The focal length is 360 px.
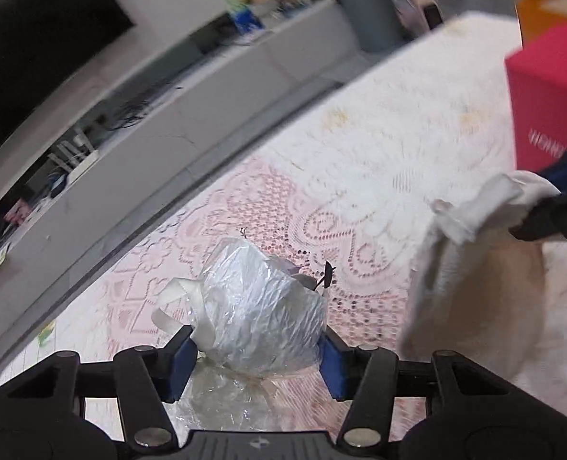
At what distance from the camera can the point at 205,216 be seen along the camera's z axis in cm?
44.0

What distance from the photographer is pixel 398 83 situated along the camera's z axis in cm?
44.5

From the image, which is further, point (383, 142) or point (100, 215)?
point (100, 215)

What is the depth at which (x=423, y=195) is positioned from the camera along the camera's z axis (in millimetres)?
298

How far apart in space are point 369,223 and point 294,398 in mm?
159

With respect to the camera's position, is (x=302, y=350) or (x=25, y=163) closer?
(x=302, y=350)

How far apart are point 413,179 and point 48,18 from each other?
5.363 ft

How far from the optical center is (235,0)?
4.874 ft

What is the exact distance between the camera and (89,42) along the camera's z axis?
49.22 inches

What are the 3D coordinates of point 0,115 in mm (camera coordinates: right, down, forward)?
(-1274, -553, 1190)

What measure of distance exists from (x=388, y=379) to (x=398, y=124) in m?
0.357

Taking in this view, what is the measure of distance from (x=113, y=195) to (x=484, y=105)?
154.3 centimetres

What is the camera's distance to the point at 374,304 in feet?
0.822

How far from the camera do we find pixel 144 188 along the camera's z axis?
1.560 metres

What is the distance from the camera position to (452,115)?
0.350m

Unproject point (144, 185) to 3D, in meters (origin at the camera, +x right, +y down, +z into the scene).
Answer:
(-0.636, -0.212, 1.553)
